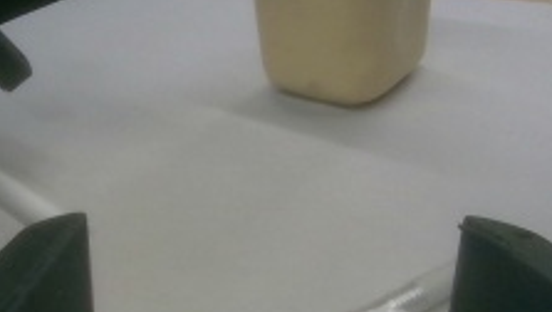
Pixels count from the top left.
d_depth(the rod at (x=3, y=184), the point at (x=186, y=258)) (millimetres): 63
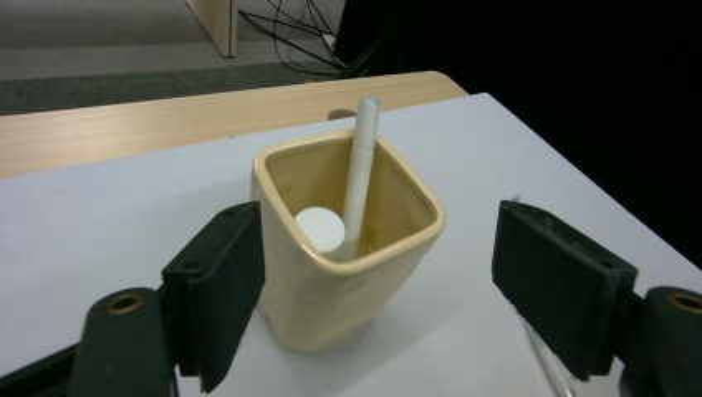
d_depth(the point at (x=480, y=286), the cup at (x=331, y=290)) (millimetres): 150
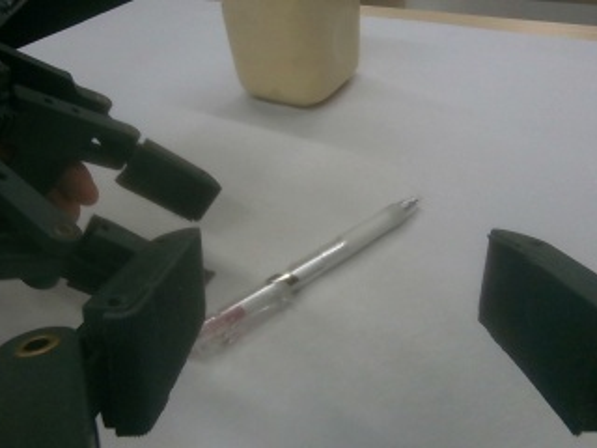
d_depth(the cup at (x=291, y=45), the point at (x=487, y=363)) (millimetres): 123
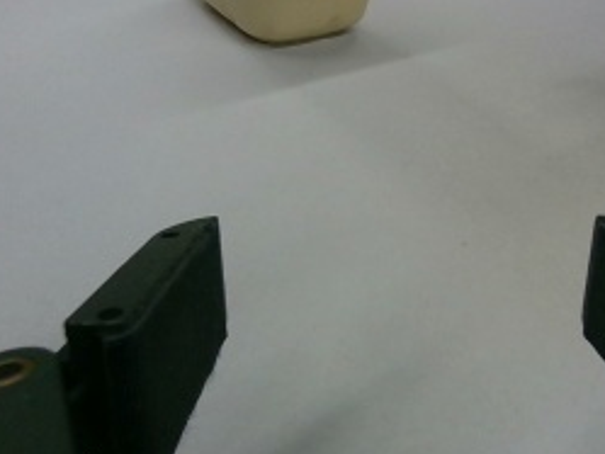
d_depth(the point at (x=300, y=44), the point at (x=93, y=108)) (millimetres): 68
